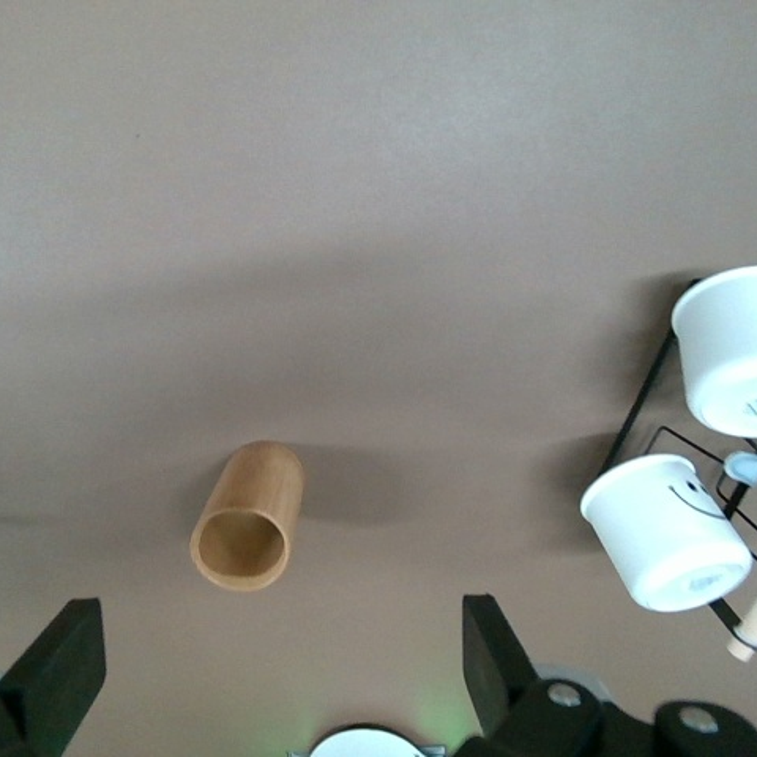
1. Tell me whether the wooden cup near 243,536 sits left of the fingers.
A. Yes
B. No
A. Yes
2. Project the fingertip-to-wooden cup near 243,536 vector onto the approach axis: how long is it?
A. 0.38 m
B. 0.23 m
A. 0.38 m
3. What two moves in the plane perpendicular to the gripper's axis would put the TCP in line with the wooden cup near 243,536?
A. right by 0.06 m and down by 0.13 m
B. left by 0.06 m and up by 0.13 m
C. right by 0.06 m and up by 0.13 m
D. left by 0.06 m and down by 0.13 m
D. left by 0.06 m and down by 0.13 m
